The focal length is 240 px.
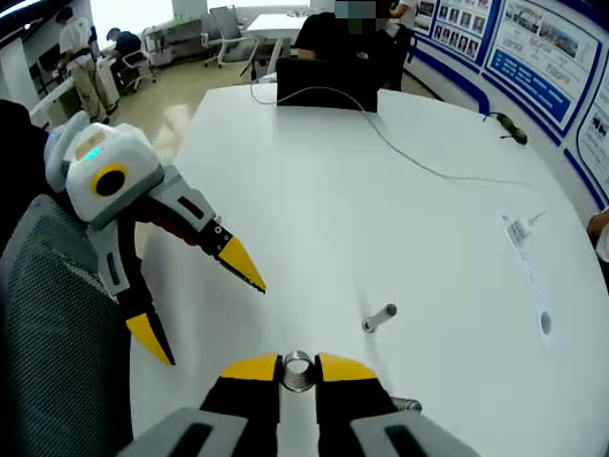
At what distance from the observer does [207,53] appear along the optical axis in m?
3.018

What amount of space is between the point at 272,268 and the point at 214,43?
360.1 cm

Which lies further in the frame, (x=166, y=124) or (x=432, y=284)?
(x=166, y=124)

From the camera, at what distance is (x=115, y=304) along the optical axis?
0.217 m

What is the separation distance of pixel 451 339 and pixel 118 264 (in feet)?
1.098

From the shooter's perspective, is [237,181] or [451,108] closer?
[237,181]

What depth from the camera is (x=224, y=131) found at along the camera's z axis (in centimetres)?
41.4

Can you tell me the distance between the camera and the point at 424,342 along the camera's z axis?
218mm

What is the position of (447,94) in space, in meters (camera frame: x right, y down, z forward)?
(1.804, -1.716, 2.327)

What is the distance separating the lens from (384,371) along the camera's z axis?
201 millimetres

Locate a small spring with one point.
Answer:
(298, 371)

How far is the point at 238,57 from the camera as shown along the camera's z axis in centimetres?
159.6

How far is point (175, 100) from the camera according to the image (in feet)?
6.992

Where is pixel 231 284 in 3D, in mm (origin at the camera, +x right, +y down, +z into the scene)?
(-78, 59, 246)

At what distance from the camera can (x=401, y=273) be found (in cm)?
26.6

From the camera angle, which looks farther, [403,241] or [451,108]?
[451,108]

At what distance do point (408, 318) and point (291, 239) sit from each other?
16.3cm

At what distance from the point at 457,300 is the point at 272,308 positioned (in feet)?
0.735
